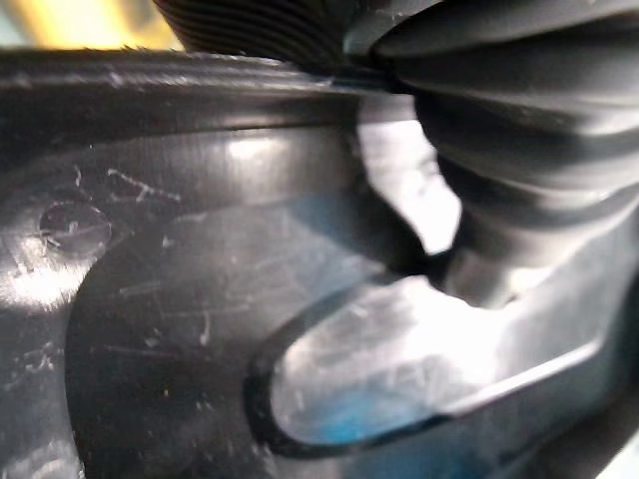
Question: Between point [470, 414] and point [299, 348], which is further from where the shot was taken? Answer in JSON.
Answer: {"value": "point [470, 414]"}

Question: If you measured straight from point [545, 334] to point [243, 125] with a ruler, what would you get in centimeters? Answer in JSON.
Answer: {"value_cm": 14.1}

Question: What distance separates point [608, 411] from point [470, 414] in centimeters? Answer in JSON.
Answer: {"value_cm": 8.8}

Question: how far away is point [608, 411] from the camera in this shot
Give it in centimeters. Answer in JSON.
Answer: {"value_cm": 14.4}

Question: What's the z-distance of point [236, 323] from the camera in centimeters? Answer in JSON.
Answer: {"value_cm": 7.7}

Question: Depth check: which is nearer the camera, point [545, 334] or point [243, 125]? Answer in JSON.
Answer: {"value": "point [243, 125]"}

